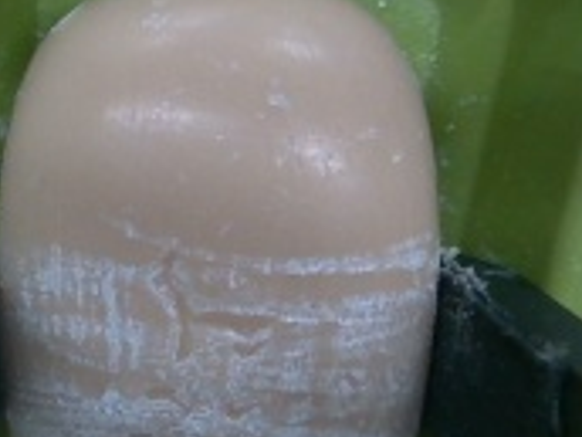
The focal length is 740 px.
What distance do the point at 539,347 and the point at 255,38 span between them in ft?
0.135

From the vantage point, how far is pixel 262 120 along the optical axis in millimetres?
72

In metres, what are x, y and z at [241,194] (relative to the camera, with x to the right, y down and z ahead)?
(-0.005, -0.002, 0.072)

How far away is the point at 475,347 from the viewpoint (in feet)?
0.277

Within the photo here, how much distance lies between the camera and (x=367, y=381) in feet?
0.262

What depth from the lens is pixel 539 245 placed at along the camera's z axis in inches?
3.73

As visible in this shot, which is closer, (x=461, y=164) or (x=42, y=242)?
(x=42, y=242)

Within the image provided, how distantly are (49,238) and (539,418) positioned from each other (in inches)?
2.02

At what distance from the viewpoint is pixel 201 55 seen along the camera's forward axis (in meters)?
0.073

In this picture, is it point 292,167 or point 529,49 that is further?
point 529,49

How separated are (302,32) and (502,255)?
4.1 centimetres

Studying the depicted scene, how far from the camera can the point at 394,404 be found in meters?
0.083

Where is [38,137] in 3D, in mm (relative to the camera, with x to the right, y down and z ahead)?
(-25, -8, 72)

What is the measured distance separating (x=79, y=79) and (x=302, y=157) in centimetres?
2.4

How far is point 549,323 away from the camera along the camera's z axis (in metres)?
0.081

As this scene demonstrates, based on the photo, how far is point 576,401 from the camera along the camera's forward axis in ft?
0.236

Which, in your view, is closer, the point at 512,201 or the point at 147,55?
the point at 147,55

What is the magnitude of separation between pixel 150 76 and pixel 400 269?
0.105 feet

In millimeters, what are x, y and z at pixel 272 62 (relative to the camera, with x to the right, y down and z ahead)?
(-2, -15, 74)

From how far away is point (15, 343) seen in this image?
0.077 m

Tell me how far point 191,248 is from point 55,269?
0.014m
